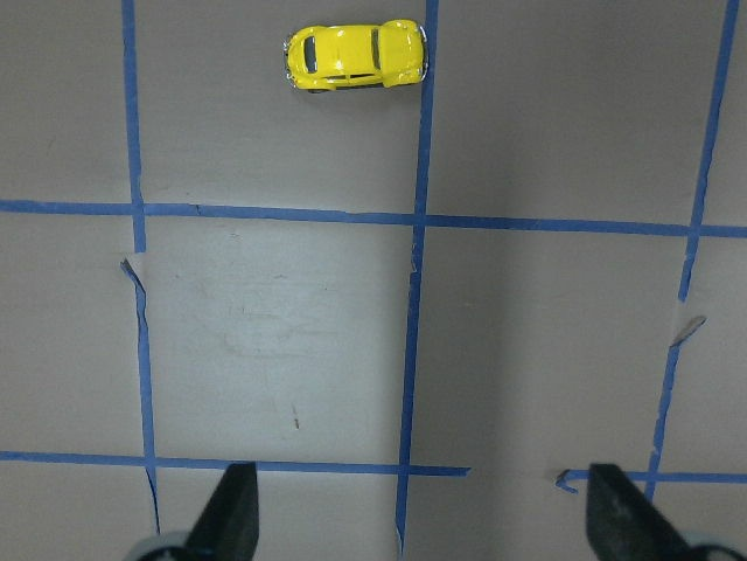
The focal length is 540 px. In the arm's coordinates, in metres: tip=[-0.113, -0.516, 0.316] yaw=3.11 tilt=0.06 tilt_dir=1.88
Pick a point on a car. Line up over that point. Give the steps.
Car: pixel (339, 57)
Where the gripper would land: (385, 285)
Offset right in the image ≈ -0.034 m
Offset up in the image ≈ 0.184 m
Image right, in the arm's axes = (cos(yaw), sin(yaw)) = (cos(3.11), sin(3.11)) = (-1.000, 0.032)
Image up, in the arm's axes = (-sin(yaw), cos(yaw)) = (-0.032, -1.000)
Move = offset right · image right + offset up · image up = -0.034 · (-1.000, 0.032) + 0.184 · (-0.032, -1.000) = (0.028, -0.185) m
Goal = tip + move = (-0.113, -0.516) + (0.028, -0.185) = (-0.085, -0.701) m
Length of the move = √(0.028² + (-0.185)²) = 0.187 m
Lined up already (within 0.02 m)? 0.187 ≥ 0.02, so no
